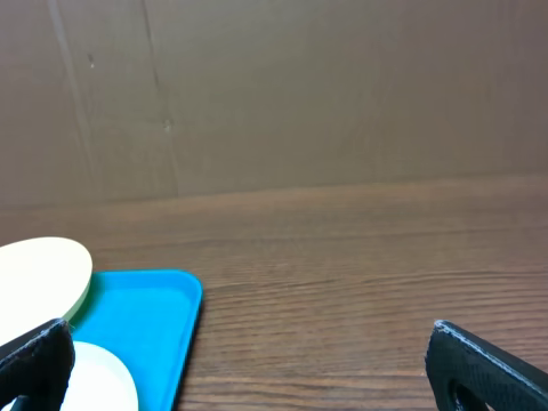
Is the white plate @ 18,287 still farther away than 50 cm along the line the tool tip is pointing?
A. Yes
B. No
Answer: B
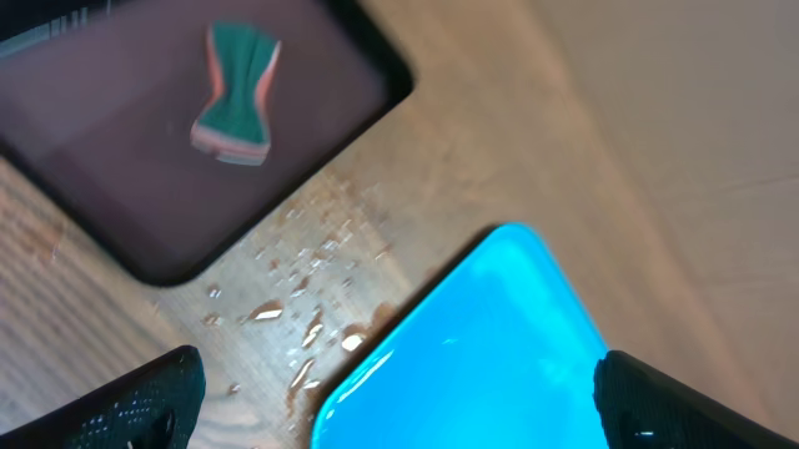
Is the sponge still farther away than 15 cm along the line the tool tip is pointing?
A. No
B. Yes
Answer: B
